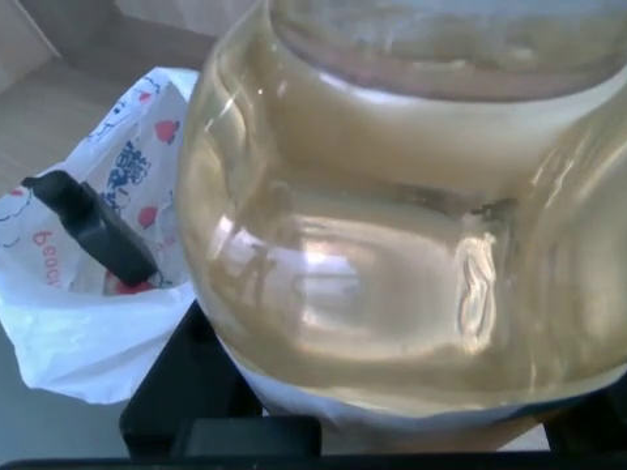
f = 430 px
lens-to-spot at (30,285) distance: 15.2 in
real distance the spot at (21,97) to the spot at (80,376): 22.6 in
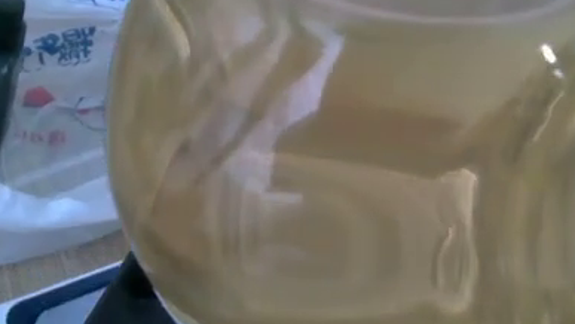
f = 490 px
lens-to-spot at (72,314) distance: 11.8 in
real distance the spot at (11,229) to the spot at (64,238): 1.8 in
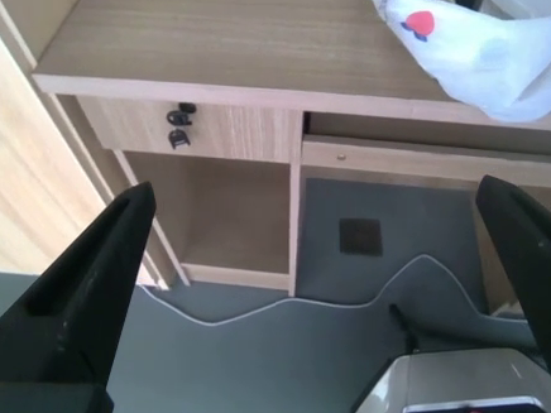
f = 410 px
lens-to-spot at (444,269) distance: 44.4 in
real distance the spot at (444,269) to the spot at (360,216): 10.5 in
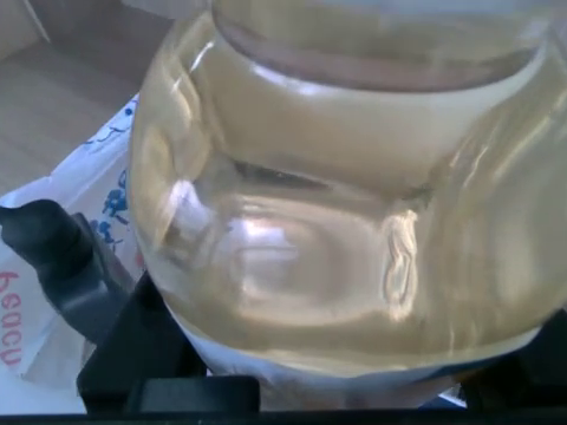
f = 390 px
lens-to-spot at (12,229) distance: 7.9 in
real distance the spot at (62,146) to the spot at (54,33): 10.6 in
